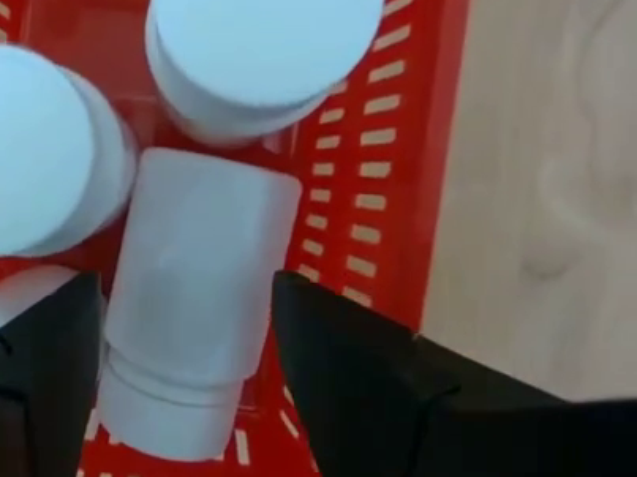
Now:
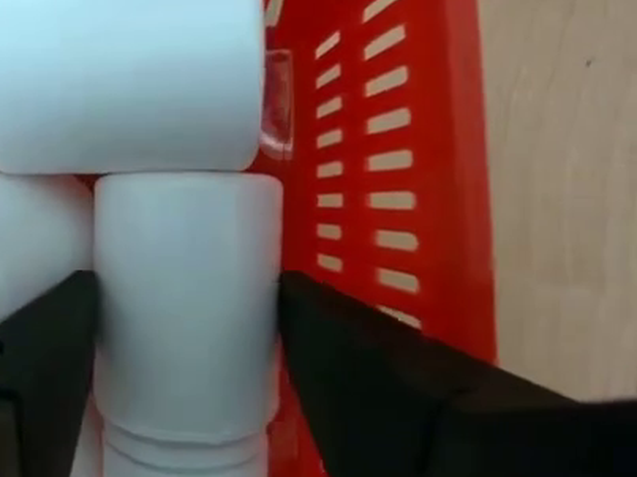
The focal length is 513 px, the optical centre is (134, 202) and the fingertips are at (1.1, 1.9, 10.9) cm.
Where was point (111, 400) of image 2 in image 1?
[117, 329]
